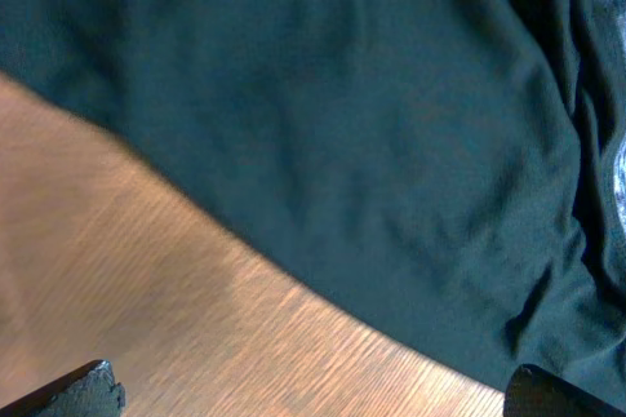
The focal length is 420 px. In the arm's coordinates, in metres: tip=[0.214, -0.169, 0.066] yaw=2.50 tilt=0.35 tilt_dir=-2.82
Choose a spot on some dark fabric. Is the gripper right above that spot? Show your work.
Dark fabric: pixel (387, 133)
Where the gripper would land: (273, 291)
Offset right in the image: about 0.046 m
Offset up in the image: about 0.063 m
Image right, in the arm's axes = (cos(yaw), sin(yaw)) = (cos(2.50), sin(2.50)) = (-0.801, 0.598)
Image up, in the arm's axes = (-sin(yaw), cos(yaw)) = (-0.598, -0.801)
Move = offset right * image right + offset up * image up = 0.046 * (-0.801, 0.598) + 0.063 * (-0.598, -0.801) = (-0.075, -0.023) m
New position = tip + move = (0.214, -0.169) + (-0.075, -0.023) = (0.139, -0.192) m
Length of the move = sqrt((-0.075)^2 + (-0.023)^2) = 0.078 m
Lined up (within 0.02 m)? 0.078 >= 0.02, so no
